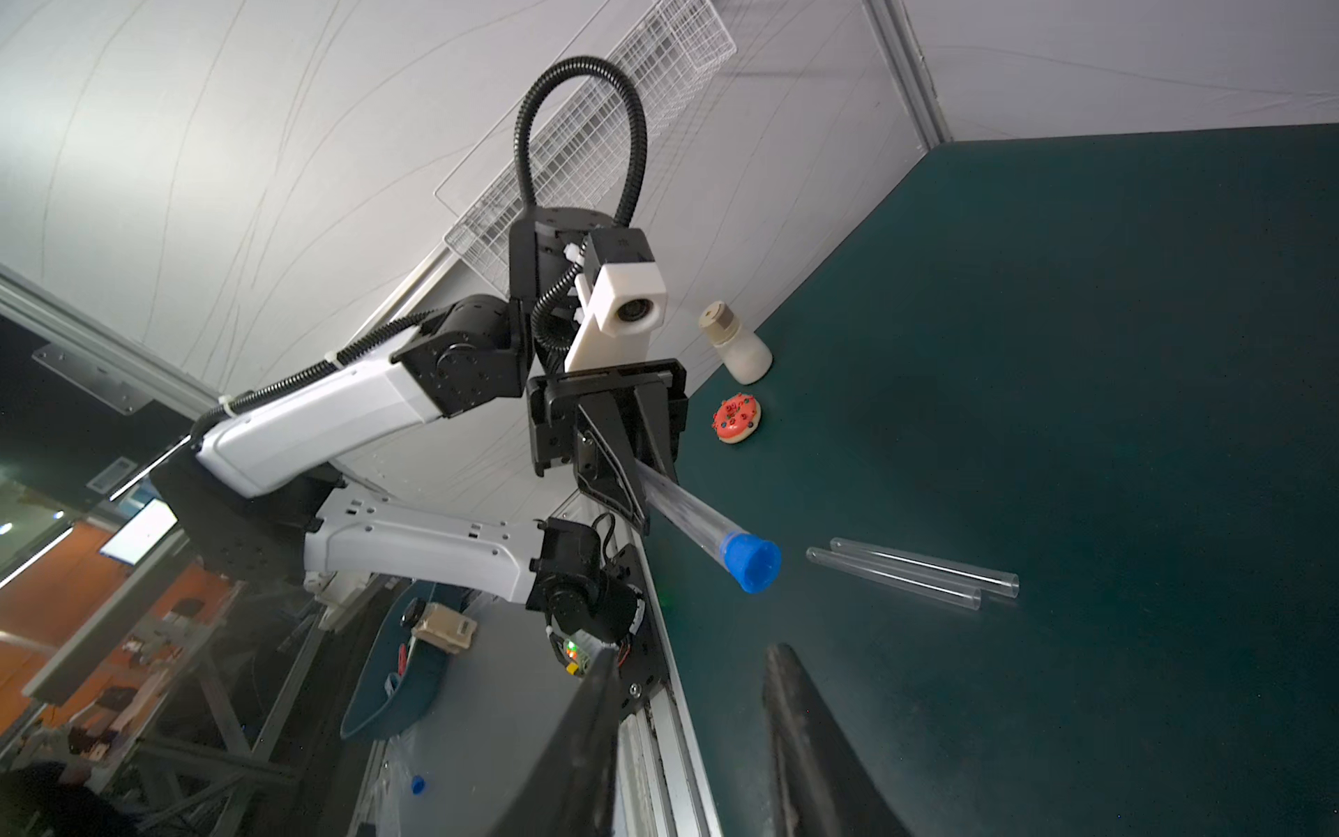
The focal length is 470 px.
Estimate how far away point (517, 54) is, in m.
0.572
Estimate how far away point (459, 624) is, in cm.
77.8
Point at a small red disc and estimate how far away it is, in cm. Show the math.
Pixel: (736, 420)
Endpoints: (715, 432), (759, 404)
Size in pixels = √((759 - 715)² + (432 - 404)²) = 52 px
Actual size ≈ 6.8 cm
Distance from the camera = focal length × actual size / size in pixels = 470 × 6.8 / 52 = 61.5 cm
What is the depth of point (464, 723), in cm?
64.0
